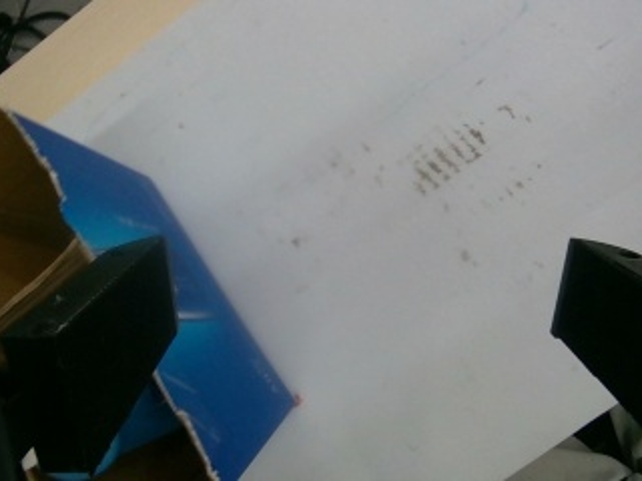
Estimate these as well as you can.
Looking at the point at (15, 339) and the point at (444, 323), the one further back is the point at (444, 323).
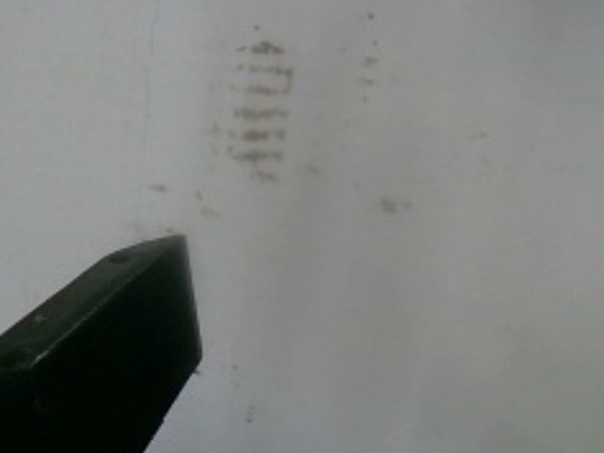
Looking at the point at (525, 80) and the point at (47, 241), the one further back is the point at (47, 241).
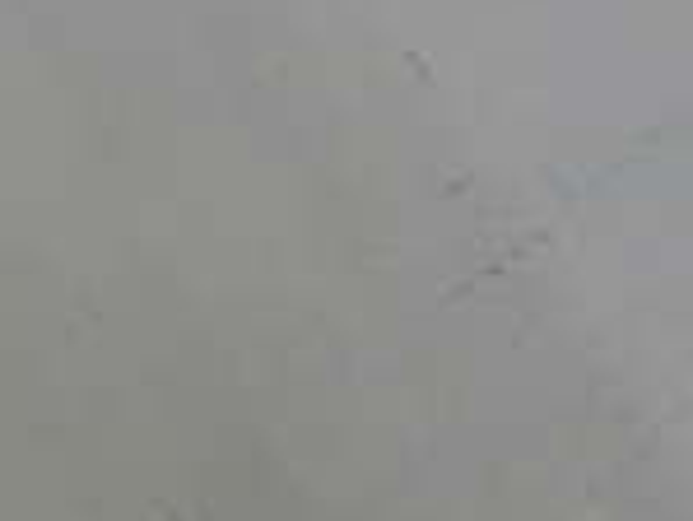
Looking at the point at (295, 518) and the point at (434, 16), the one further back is the point at (434, 16).
